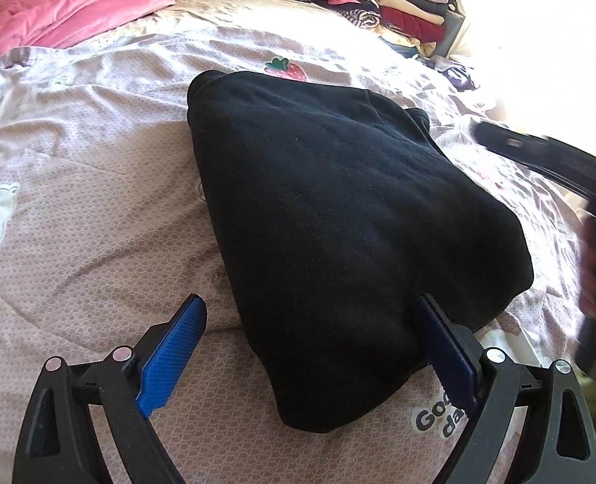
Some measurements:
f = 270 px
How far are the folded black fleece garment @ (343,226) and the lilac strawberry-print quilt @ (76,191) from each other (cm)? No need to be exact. 18cm
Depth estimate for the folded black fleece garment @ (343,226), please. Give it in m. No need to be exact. 0.12m
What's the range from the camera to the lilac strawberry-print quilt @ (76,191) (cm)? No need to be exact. 15cm
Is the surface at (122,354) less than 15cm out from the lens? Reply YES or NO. YES
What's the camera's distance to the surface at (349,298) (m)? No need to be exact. 0.10m
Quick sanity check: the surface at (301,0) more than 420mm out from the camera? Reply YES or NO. YES
